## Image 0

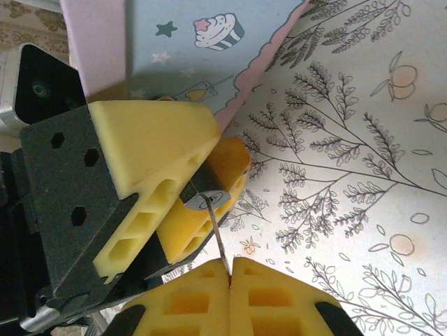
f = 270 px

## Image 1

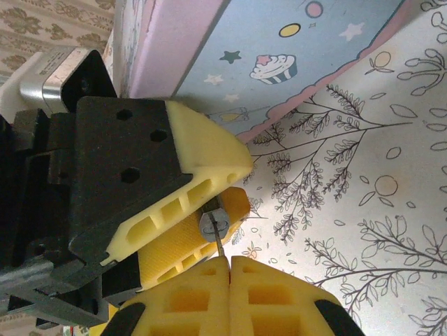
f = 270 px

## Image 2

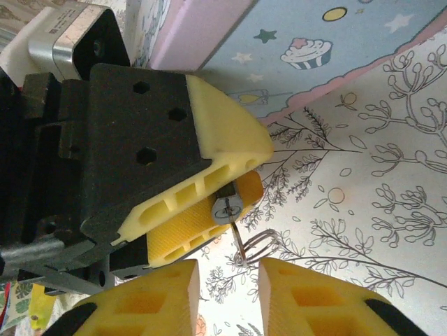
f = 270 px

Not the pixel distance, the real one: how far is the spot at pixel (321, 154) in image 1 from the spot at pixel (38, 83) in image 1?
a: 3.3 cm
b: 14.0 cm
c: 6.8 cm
b
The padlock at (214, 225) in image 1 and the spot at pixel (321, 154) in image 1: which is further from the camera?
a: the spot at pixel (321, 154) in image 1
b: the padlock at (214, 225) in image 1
a
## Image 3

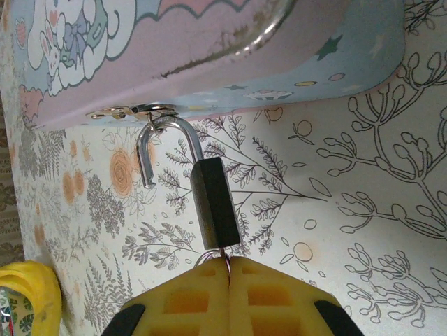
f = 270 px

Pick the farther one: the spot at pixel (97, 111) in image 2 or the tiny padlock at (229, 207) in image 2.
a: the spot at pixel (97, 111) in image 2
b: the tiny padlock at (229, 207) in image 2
b
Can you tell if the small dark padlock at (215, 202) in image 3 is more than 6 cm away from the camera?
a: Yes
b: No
a
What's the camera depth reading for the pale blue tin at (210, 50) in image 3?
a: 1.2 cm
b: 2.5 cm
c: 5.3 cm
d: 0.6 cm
c
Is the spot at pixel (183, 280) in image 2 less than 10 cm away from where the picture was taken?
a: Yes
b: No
a
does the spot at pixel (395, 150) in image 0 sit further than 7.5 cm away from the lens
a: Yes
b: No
a
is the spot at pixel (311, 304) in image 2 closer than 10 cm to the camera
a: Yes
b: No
a
